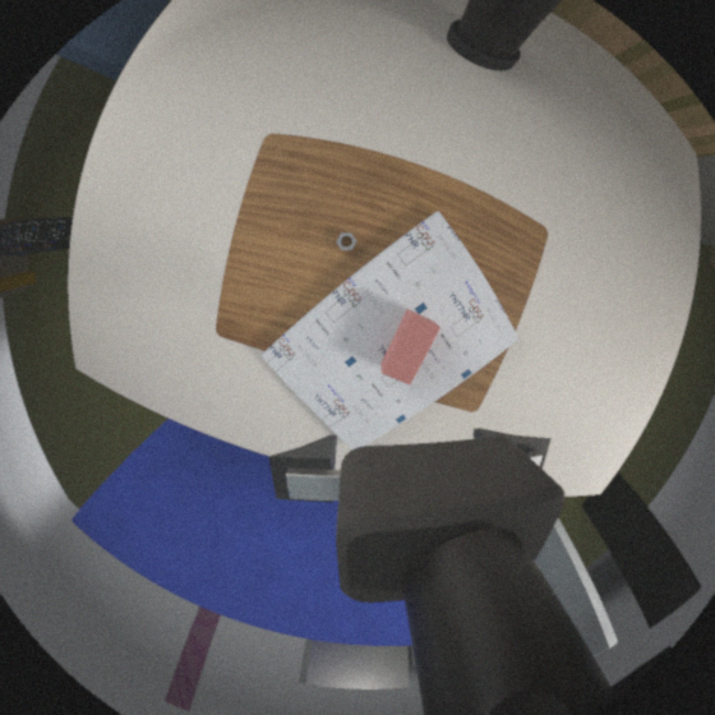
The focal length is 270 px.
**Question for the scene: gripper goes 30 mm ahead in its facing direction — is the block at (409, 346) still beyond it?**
Yes.

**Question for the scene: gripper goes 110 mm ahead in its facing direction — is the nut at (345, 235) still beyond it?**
No.

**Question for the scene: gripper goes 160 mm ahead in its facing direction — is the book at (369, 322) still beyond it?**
No.

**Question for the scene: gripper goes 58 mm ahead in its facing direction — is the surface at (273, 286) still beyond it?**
Yes.

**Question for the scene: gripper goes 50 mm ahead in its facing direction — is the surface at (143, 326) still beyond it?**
Yes.

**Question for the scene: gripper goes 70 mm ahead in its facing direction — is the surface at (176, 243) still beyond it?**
Yes.

